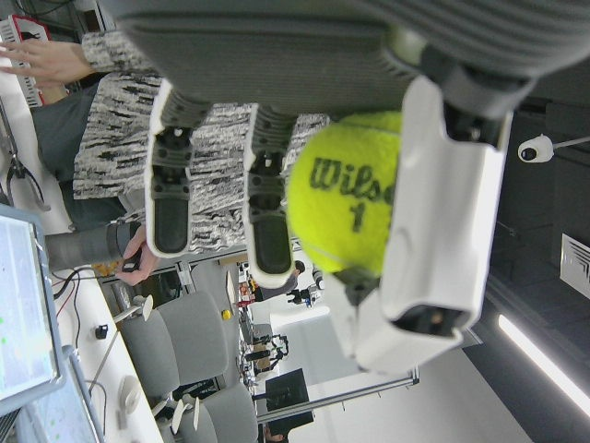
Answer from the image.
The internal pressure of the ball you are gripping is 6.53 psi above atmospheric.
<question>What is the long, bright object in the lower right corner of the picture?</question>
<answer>It is a ceiling light.</answer>
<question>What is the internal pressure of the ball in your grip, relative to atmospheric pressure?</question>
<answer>6.53 psi above atmospheric</answer>
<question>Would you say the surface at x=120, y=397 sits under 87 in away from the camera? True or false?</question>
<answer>True.</answer>
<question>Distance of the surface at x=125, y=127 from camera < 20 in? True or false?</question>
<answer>False.</answer>
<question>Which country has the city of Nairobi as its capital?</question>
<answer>Nairobi is the capital of Kenya.</answer>
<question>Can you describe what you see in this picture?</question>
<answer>Your white and dark grey fingers are gripping a yellow-green tennis ball in a workspace turned on its side, with a person in a patterned black-and-white top, grey chairs, screens and bright ceiling lights in view.</answer>
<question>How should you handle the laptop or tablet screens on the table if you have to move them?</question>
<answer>Hold them by their edges and avoid pressing on the display surfaces.</answer>
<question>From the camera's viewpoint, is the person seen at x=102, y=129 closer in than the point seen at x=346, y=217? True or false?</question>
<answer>False.</answer>
